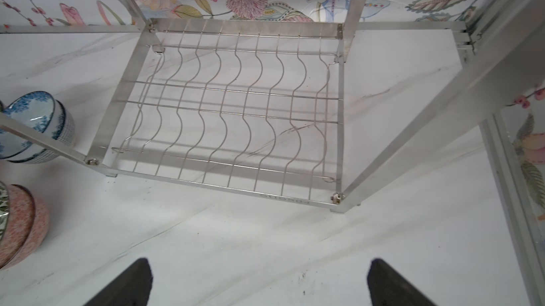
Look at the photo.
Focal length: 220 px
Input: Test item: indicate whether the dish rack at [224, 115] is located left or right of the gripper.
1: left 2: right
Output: 1
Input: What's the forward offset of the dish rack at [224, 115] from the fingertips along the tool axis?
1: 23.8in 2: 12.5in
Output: 2
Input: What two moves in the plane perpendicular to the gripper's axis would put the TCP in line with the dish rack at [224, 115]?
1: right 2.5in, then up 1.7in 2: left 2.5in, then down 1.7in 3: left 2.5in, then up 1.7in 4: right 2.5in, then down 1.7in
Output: 2
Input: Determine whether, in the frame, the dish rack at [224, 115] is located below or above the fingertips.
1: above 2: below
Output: 1
